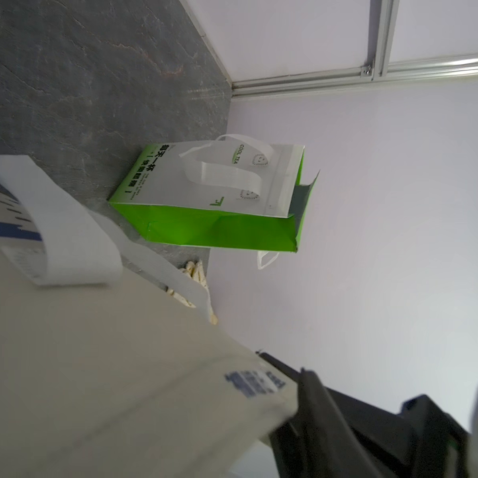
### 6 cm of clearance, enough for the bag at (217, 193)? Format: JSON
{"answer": false}

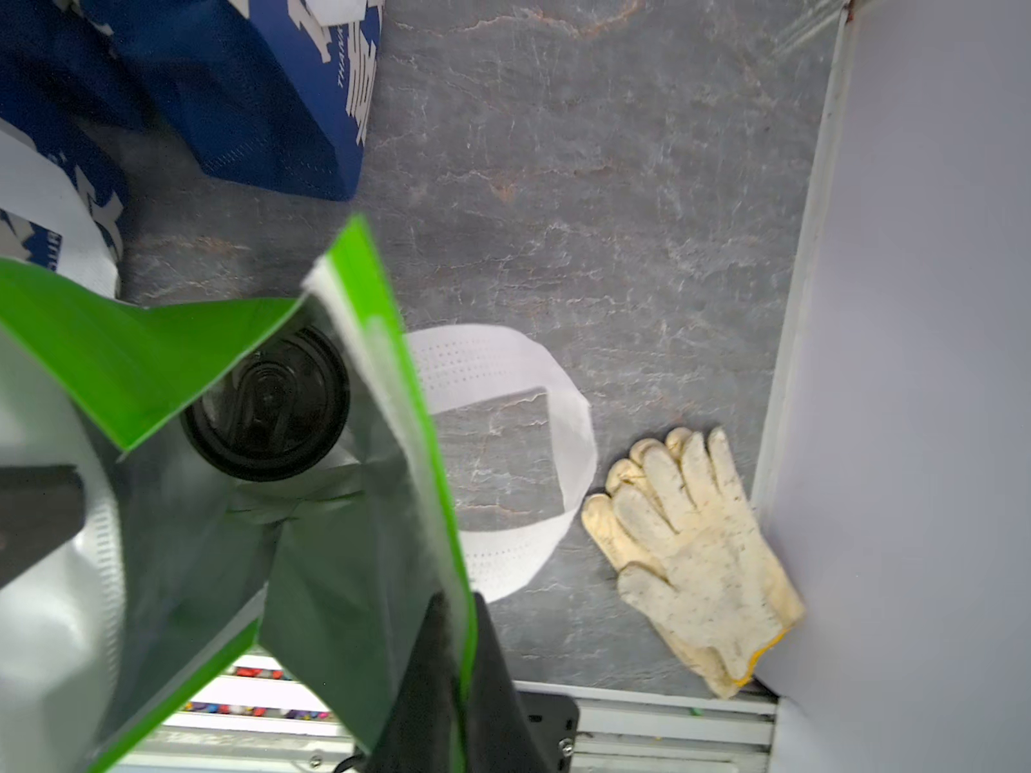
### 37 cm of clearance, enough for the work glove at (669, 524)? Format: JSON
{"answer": true}

